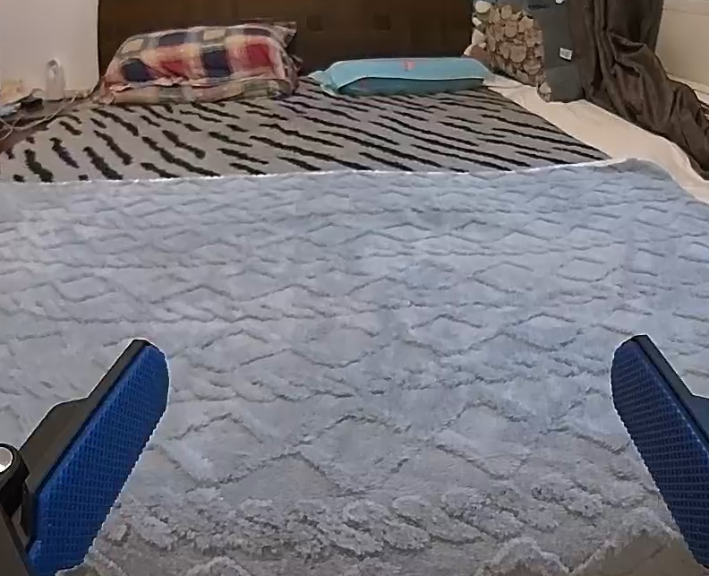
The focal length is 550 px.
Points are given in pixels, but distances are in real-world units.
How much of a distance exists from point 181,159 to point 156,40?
2.707ft

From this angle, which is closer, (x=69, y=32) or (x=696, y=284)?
(x=696, y=284)

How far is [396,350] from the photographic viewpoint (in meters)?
0.487

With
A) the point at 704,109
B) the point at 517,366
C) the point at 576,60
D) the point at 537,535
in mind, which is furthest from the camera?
the point at 576,60

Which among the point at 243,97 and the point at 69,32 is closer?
the point at 243,97

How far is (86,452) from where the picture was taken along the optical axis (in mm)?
86

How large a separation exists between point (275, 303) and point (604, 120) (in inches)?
46.81

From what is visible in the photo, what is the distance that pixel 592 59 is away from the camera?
148.1 cm

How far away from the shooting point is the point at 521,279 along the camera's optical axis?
60.8 centimetres

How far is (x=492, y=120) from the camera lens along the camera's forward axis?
1.381m

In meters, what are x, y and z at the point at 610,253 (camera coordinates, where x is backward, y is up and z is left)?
(-0.654, 0.035, -0.328)

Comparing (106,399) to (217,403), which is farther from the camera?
(217,403)

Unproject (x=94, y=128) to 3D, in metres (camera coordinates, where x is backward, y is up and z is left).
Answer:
(-1.381, 0.419, 0.737)

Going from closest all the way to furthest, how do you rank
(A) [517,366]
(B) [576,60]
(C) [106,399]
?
(C) [106,399] < (A) [517,366] < (B) [576,60]

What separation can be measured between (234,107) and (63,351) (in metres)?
1.249

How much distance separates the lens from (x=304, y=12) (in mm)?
1890

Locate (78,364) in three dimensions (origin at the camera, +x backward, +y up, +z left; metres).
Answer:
(-0.470, -0.080, 0.257)

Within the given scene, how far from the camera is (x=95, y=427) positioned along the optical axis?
90 millimetres

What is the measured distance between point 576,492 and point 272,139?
1.043 m

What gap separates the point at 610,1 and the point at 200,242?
4.492ft

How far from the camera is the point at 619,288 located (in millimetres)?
578

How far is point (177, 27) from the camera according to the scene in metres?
1.853

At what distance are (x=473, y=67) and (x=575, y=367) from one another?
1.524 meters
